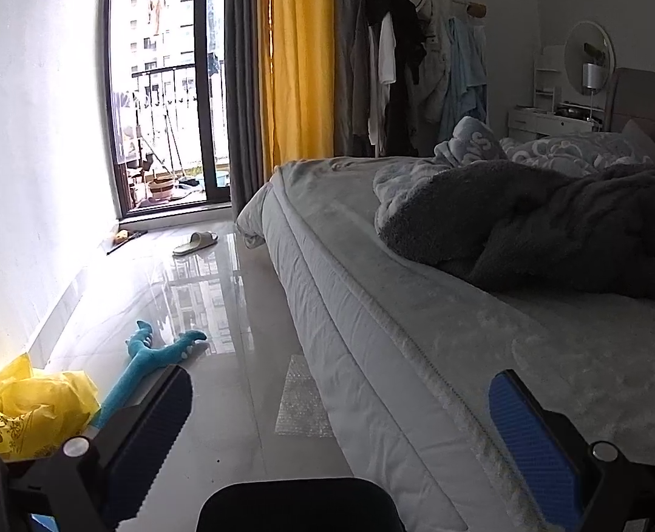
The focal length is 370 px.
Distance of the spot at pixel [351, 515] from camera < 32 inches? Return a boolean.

True

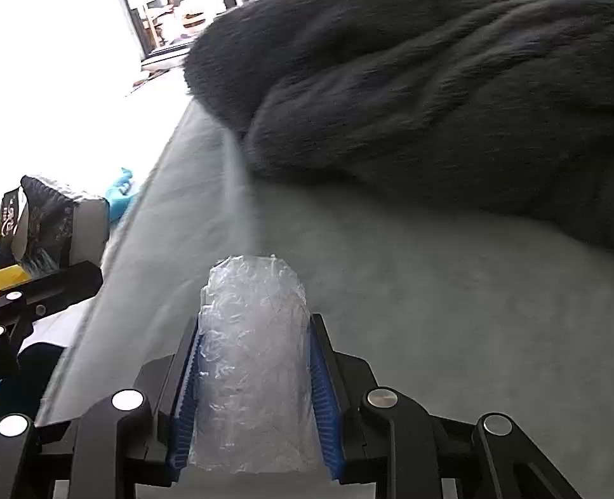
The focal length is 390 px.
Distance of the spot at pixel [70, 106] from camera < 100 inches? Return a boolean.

True

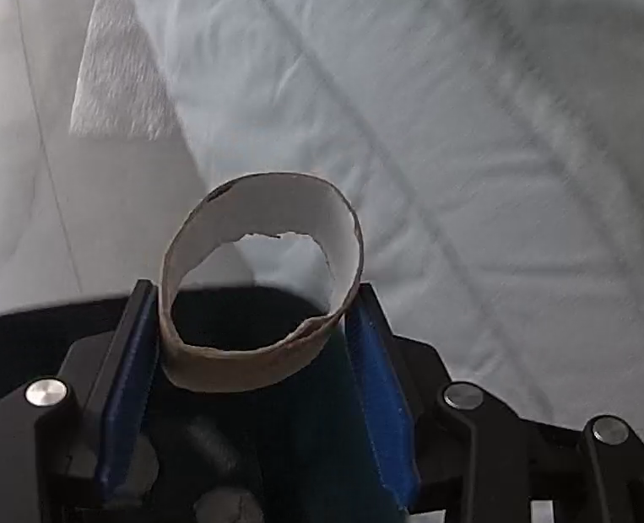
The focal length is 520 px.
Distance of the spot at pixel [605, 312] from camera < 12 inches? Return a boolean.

True

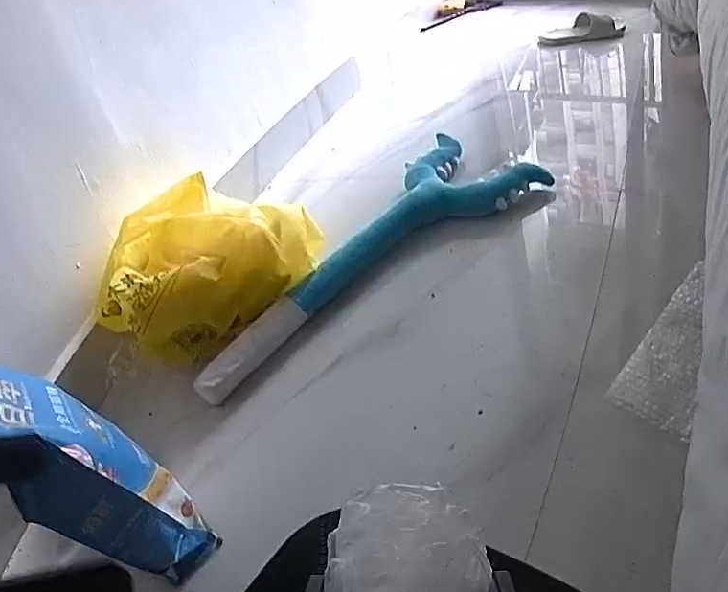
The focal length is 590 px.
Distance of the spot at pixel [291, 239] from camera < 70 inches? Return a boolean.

True

